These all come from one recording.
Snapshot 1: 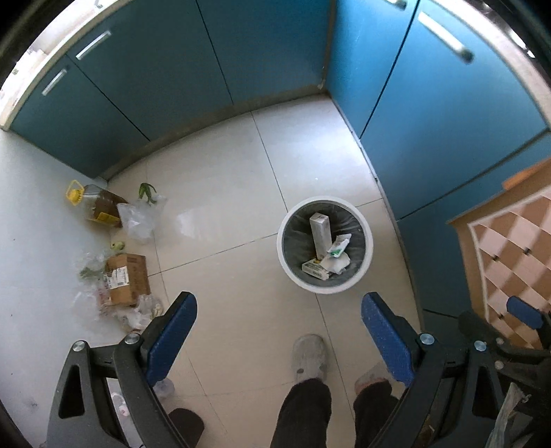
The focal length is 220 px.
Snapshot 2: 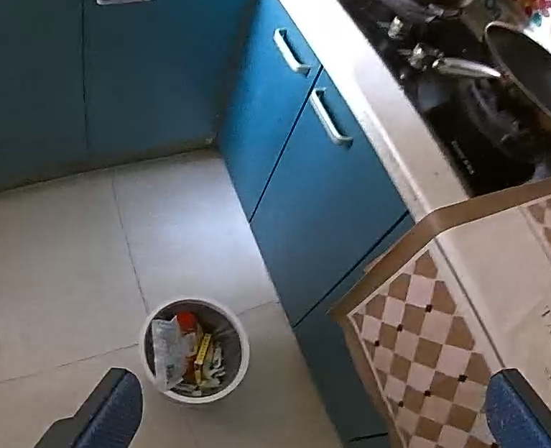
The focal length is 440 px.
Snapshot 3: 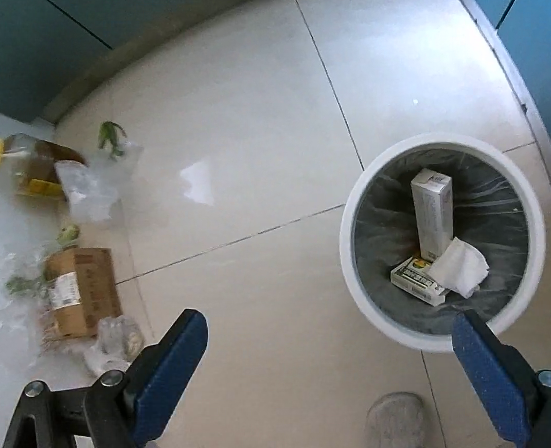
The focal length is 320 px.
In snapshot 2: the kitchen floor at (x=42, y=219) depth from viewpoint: 1227 mm.
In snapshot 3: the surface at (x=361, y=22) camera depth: 593 mm.
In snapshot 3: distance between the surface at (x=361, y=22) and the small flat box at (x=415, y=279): 574 mm.
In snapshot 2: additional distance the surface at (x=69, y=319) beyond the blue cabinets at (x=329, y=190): 255 mm.
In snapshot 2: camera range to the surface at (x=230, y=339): 1003 mm.
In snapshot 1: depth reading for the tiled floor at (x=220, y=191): 846 mm.
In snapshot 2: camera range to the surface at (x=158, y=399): 1065 mm.
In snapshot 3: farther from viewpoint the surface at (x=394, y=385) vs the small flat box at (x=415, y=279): The surface at (x=394, y=385).
